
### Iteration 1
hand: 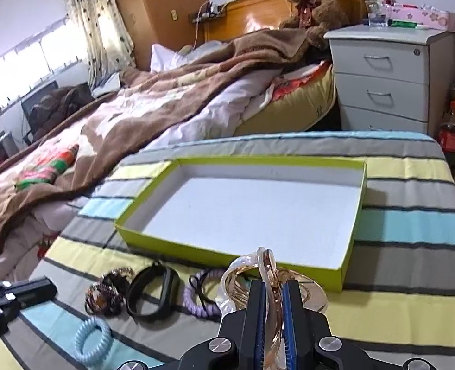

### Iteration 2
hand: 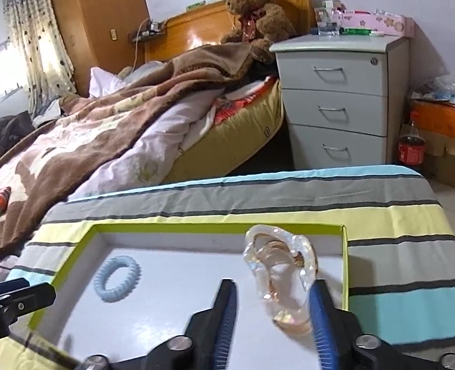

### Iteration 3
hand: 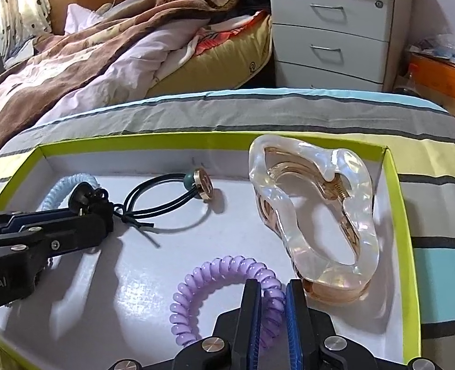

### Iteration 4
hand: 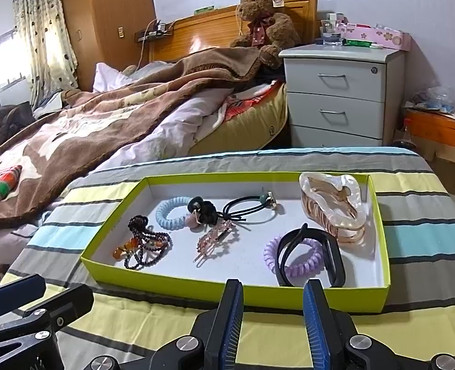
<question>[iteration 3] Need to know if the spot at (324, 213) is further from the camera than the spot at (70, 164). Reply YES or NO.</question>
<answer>NO</answer>
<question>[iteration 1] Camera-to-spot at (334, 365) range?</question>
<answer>5.8 cm</answer>
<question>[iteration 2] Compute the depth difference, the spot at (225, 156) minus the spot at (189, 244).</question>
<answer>64.3 cm</answer>
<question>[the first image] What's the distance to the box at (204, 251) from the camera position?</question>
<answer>26.1 cm</answer>
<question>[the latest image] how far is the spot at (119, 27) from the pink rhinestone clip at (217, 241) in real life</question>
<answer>226.2 cm</answer>
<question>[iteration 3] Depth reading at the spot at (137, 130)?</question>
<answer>25.6 cm</answer>
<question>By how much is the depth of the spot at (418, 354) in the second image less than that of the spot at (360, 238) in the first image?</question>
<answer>11.5 cm</answer>
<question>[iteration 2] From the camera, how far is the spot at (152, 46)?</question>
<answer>197.9 cm</answer>
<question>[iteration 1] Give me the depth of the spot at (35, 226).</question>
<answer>67.6 cm</answer>
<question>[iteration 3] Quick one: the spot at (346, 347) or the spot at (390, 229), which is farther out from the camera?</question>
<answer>The spot at (390, 229)</answer>
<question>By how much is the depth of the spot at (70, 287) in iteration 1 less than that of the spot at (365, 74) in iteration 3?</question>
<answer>42.3 cm</answer>
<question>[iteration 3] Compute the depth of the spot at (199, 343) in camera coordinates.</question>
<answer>7.2 cm</answer>
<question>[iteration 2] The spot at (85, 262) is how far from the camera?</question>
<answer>29.0 cm</answer>
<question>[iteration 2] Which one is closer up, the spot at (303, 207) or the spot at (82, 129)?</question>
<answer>The spot at (303, 207)</answer>
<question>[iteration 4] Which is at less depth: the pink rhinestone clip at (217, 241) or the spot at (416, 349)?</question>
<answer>The spot at (416, 349)</answer>
